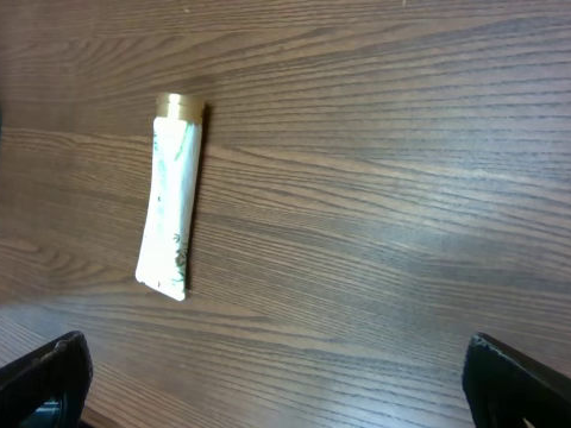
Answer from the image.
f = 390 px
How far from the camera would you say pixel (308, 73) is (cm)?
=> 37.0 cm
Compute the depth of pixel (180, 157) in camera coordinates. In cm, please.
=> 38.5 cm
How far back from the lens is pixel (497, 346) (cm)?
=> 8.4 cm
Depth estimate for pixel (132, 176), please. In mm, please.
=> 460 mm
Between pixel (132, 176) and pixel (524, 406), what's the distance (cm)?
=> 45.6 cm
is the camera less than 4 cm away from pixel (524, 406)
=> no
